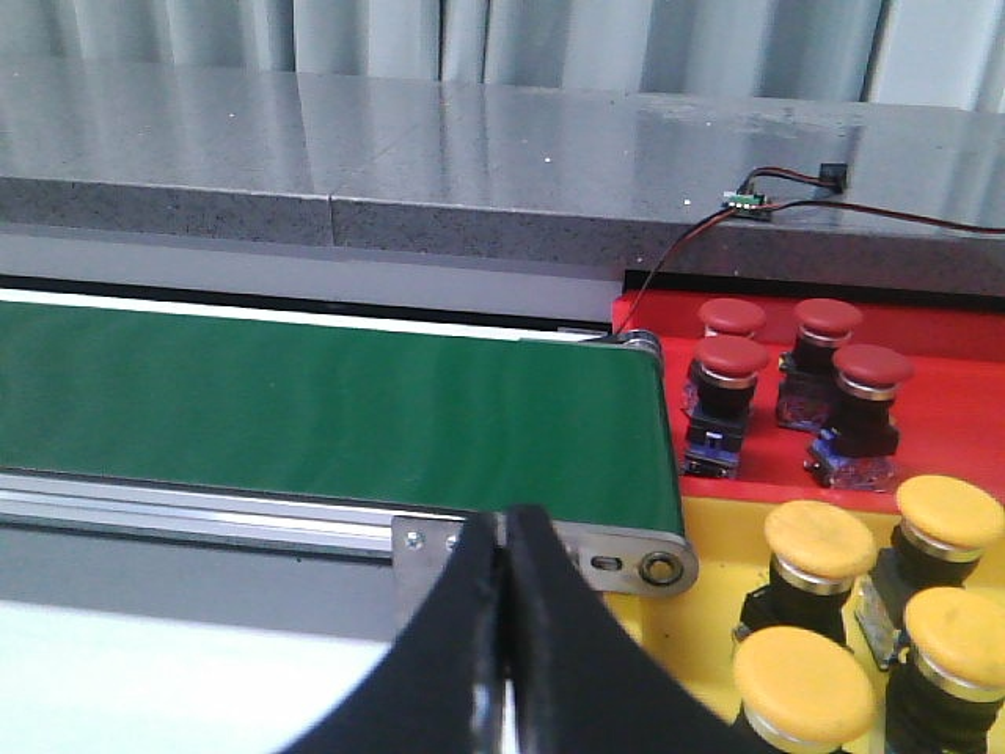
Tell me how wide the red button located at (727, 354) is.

3.6 cm

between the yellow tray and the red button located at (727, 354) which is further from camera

the red button

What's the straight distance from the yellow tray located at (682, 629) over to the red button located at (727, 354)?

14.0 cm

